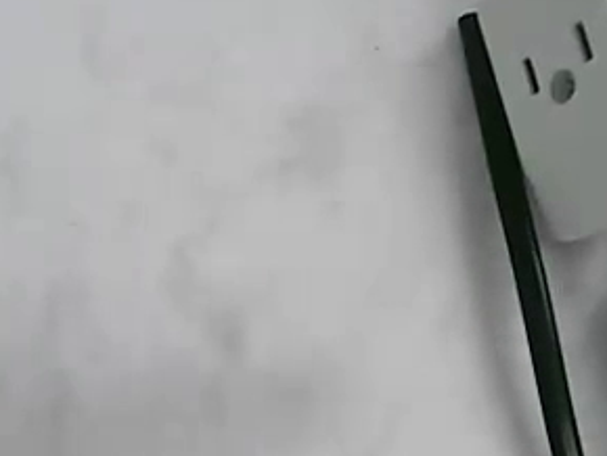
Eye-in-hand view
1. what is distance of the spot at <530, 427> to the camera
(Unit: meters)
0.163 m from the camera.
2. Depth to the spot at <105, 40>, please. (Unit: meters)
Close to 0.167 m.
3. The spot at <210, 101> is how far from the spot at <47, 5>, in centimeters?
It's about 3.4 cm.
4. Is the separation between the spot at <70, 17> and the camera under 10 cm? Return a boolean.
False
